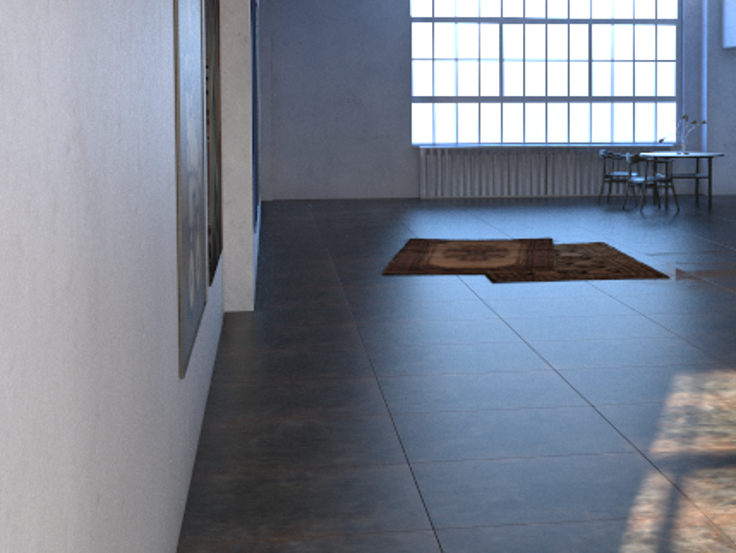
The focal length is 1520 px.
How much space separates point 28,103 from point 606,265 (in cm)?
1282

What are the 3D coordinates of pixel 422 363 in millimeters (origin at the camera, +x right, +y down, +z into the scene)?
(355, 550, 9767)

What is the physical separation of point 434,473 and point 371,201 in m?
17.6

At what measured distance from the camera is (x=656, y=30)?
2537 cm

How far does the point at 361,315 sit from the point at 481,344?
1720 mm

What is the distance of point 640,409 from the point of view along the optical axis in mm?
8173

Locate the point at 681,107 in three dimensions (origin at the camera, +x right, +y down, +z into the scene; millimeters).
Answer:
(5357, -2889, 25551)

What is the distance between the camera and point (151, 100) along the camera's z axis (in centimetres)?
487

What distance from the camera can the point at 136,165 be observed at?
430 centimetres

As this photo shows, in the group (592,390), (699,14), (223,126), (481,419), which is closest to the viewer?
(481,419)

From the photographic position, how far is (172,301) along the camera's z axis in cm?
581

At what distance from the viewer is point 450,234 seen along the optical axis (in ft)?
61.1

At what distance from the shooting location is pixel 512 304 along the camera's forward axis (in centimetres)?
1235

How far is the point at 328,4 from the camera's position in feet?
81.6

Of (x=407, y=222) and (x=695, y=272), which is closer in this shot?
(x=695, y=272)

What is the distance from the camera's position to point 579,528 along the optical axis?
19.7ft

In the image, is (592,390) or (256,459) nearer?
(256,459)

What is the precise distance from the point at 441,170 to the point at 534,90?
2110 millimetres

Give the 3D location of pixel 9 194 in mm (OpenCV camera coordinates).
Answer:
(-497, -117, 2221)

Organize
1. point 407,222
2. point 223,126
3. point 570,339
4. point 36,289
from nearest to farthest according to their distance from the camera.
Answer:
1. point 36,289
2. point 570,339
3. point 223,126
4. point 407,222

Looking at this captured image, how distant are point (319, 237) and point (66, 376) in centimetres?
1560

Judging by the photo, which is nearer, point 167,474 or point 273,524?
point 167,474

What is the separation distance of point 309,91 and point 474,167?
2954 mm
